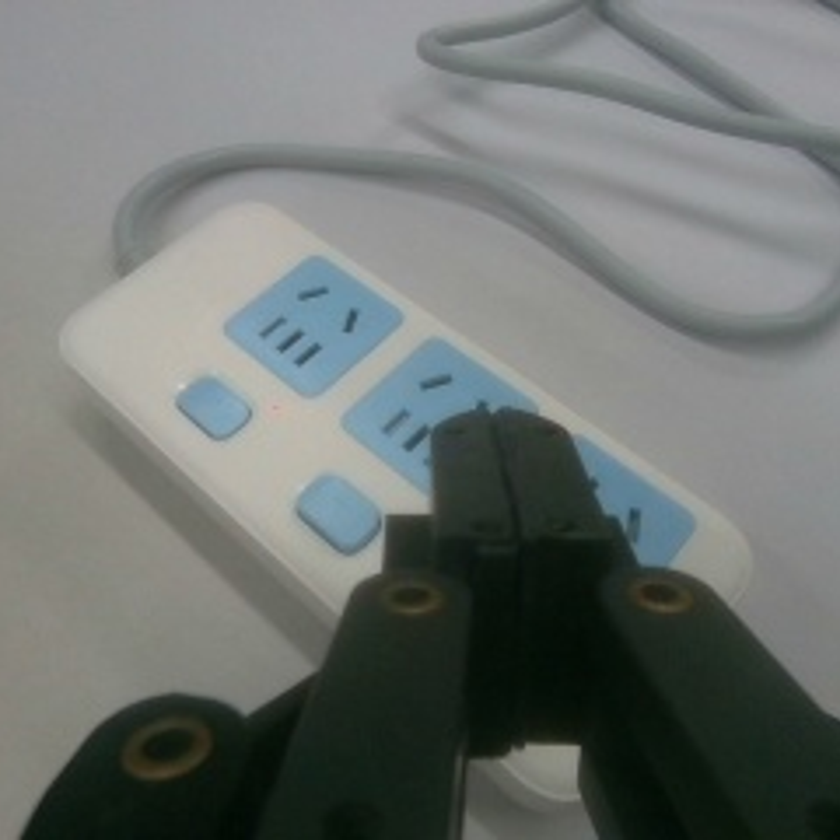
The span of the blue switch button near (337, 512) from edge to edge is 0.012 m.
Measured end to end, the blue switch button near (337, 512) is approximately 0.018 m.
